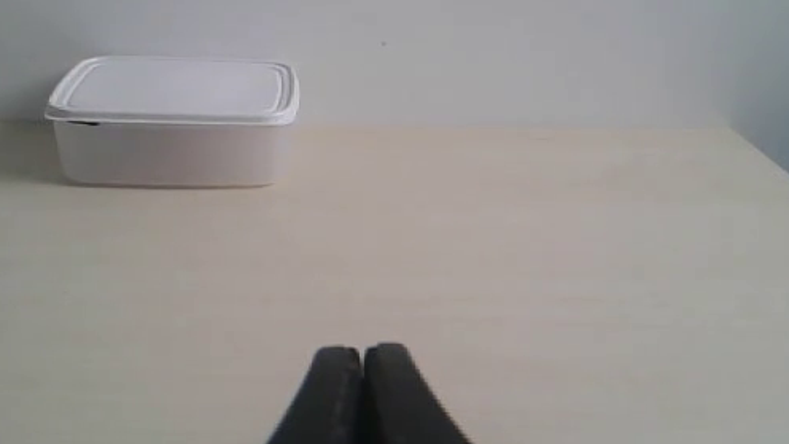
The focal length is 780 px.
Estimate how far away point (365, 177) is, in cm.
63.7
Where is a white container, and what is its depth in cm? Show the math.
Location: (151, 121)
Endpoints: (48, 119), (289, 125)
Size in the image = √((289 - 48)² + (125 - 119)²) = 241 px
Physical size ≈ 17.6 cm
Depth = focal length × physical size / size in the image = 780 × 17.6 / 241 = 57.0 cm
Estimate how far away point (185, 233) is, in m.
0.548
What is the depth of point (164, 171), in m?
0.601
